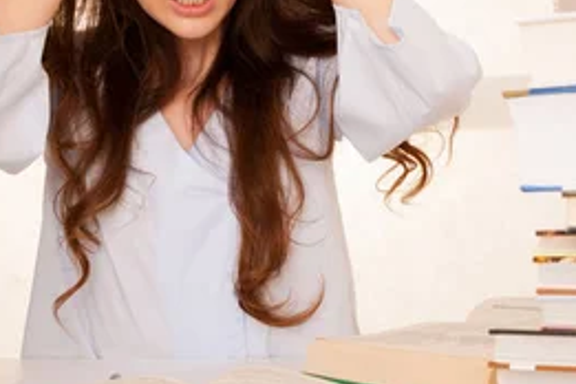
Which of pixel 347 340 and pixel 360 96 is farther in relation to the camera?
pixel 360 96

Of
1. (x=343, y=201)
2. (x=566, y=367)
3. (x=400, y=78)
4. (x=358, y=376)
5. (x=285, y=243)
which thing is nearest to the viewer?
(x=566, y=367)

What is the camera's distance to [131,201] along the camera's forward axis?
196cm

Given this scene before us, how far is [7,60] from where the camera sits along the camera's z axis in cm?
151

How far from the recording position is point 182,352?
191 cm

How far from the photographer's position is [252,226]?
190cm

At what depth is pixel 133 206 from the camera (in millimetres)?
1958

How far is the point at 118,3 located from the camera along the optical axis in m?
1.98

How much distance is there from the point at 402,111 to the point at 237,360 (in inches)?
17.2

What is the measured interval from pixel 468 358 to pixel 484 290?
309cm

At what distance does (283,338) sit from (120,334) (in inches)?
9.6

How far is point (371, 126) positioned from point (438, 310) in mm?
2442

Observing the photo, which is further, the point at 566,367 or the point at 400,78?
the point at 400,78

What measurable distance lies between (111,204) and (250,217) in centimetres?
21

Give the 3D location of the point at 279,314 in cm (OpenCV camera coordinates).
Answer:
(-1, 18, 195)

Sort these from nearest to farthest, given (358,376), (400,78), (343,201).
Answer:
(358,376), (400,78), (343,201)

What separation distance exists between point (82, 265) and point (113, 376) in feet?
2.47

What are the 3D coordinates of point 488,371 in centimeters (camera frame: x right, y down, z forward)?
(16, 14, 106)

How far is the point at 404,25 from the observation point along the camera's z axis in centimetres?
158

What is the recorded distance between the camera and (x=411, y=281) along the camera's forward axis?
4169 millimetres

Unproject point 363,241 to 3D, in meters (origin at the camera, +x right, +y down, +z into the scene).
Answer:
(0.24, 0.16, 4.18)

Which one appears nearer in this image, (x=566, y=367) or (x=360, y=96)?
(x=566, y=367)

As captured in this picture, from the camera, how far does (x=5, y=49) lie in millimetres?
1508
